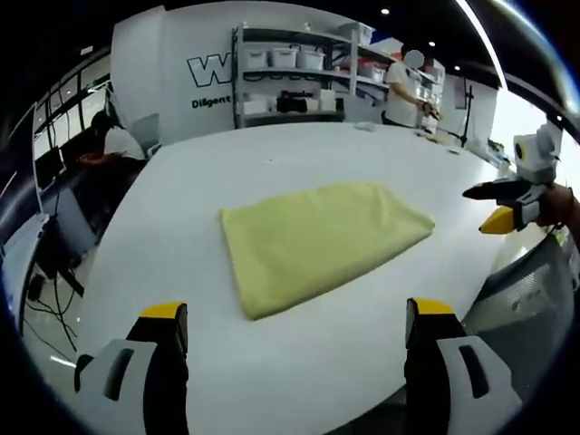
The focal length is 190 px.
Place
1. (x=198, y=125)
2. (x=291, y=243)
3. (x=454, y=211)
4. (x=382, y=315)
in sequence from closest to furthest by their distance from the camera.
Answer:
(x=382, y=315)
(x=291, y=243)
(x=454, y=211)
(x=198, y=125)

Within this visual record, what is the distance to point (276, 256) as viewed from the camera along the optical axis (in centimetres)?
26.4

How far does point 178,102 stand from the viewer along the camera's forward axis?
1828 millimetres

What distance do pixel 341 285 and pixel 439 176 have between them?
606 mm

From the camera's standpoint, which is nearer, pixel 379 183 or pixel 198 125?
pixel 379 183

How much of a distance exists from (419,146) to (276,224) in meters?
1.021

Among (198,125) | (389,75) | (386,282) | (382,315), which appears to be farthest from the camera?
(198,125)

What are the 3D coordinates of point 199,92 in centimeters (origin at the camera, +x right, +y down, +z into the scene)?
(-123.7, -163.0, 190.6)

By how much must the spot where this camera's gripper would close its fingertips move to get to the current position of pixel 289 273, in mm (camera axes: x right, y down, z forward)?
(-4, 21, 117)

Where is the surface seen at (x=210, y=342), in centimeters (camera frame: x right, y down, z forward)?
(-9.1, 13.5, 16.2)

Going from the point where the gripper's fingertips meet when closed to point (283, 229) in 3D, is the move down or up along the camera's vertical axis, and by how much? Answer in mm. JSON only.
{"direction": "up", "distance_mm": 31}

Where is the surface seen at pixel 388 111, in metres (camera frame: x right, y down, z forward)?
(0.899, -1.017, 1.475)

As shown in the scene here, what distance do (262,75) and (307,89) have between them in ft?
2.509

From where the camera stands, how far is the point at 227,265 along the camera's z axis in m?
0.250

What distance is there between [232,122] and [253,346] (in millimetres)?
2745

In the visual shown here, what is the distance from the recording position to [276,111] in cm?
201.7

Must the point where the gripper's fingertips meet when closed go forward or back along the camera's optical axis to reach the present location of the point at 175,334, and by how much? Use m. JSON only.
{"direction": "back", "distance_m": 0.060}

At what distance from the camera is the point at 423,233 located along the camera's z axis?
0.300 meters

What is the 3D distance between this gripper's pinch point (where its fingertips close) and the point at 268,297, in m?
0.103

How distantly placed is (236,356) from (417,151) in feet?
3.341

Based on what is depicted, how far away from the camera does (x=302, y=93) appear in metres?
2.536

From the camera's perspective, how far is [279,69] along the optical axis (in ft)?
5.436

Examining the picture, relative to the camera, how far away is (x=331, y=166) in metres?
0.529

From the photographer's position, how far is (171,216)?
33.8 cm

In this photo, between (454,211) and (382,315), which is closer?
(382,315)

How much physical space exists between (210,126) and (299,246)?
2601mm

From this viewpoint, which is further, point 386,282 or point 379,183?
point 379,183
